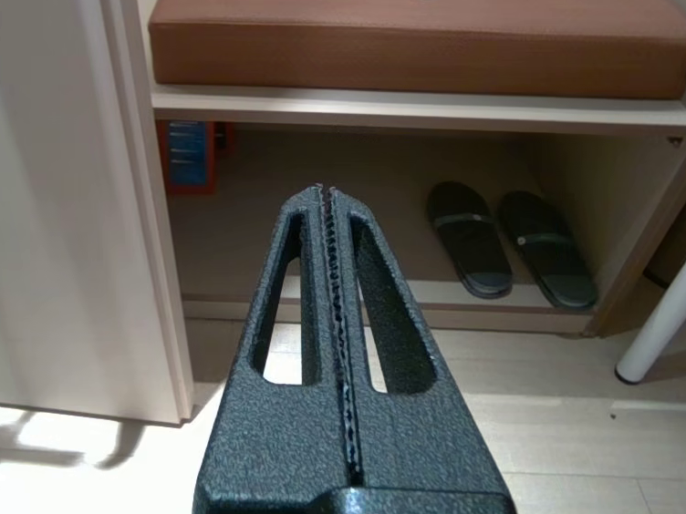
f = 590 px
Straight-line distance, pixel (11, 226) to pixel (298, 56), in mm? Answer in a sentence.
Pixel (298, 56) lies at a distance from pixel (11, 226) of about 404 millimetres.
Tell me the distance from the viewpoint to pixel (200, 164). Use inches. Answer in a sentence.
Pixel (200, 164) appears at a camera distance of 44.5 inches.
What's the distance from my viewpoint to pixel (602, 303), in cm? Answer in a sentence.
The distance from the camera to pixel (602, 303) is 102.6 centimetres.
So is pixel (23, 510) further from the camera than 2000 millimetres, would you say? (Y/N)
N
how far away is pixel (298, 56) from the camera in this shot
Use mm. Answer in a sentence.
The camera is separated from pixel (298, 56) by 744 millimetres.
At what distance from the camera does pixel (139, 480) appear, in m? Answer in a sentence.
Relative to the camera, pixel (139, 480) sits at a depth of 0.819 metres.
